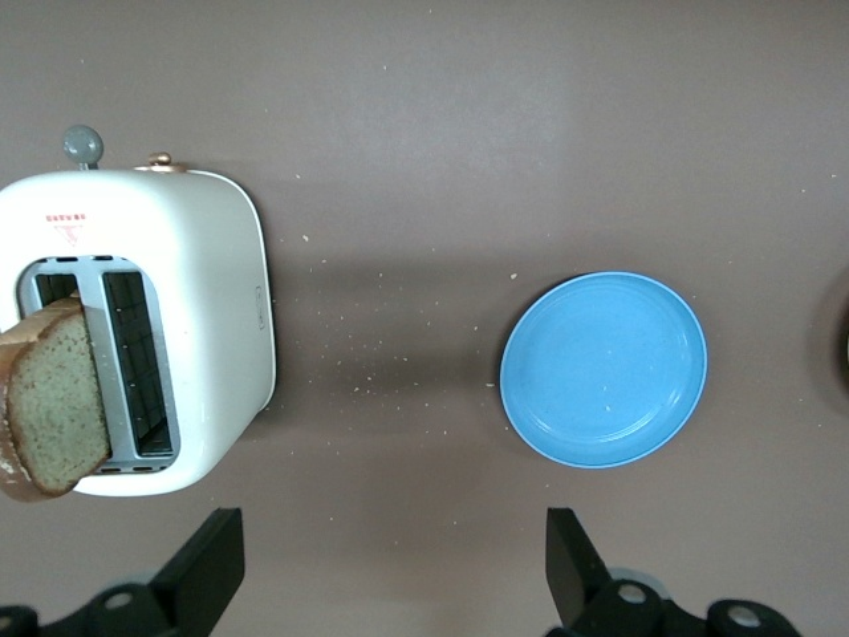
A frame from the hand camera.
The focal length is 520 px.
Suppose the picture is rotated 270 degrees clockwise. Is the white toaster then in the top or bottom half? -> bottom
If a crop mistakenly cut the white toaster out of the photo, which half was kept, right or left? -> right
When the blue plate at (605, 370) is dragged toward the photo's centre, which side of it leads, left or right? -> left
